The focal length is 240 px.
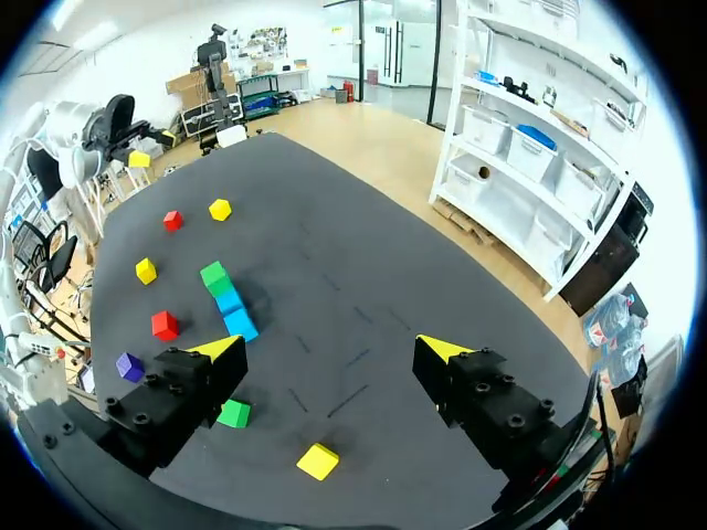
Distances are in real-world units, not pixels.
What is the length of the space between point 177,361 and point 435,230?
41.6 cm

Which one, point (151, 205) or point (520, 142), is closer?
point (151, 205)

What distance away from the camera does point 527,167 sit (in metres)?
0.872

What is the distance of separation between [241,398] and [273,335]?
0.307 feet

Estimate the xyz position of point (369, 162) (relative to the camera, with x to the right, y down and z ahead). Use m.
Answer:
(0.280, -0.870, 2.015)

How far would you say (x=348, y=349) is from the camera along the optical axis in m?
0.267

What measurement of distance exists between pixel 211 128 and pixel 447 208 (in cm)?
352.4

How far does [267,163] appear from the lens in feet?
1.866

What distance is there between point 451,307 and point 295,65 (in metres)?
4.519

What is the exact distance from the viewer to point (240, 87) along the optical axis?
2.786 m

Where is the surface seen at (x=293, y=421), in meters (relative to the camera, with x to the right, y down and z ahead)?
(-0.051, 0.182, 0.209)

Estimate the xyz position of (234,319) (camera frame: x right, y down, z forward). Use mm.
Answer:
(-128, 76, 260)

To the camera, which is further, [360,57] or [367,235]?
[360,57]

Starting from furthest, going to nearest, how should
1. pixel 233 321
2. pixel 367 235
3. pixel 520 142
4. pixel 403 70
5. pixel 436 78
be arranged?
pixel 403 70
pixel 436 78
pixel 520 142
pixel 367 235
pixel 233 321

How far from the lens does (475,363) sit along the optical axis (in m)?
0.068

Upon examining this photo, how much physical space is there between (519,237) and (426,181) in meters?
0.941

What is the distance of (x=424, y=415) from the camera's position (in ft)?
0.683

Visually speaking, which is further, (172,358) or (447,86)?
(447,86)

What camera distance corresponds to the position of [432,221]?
149.4 centimetres

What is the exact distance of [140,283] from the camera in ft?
1.064

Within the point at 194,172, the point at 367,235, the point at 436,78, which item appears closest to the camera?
the point at 367,235

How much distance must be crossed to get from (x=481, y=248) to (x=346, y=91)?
11.947 ft

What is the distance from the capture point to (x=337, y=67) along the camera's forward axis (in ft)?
10.710
